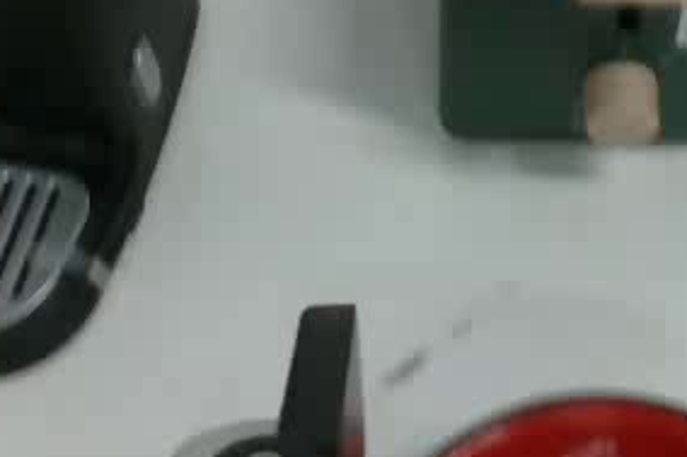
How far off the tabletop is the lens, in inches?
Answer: 19.6 in
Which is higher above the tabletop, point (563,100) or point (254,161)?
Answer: point (563,100)
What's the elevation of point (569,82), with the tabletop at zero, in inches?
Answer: 2.0 in
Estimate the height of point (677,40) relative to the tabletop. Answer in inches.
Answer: 3.0 in
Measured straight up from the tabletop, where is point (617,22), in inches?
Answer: 3.5 in
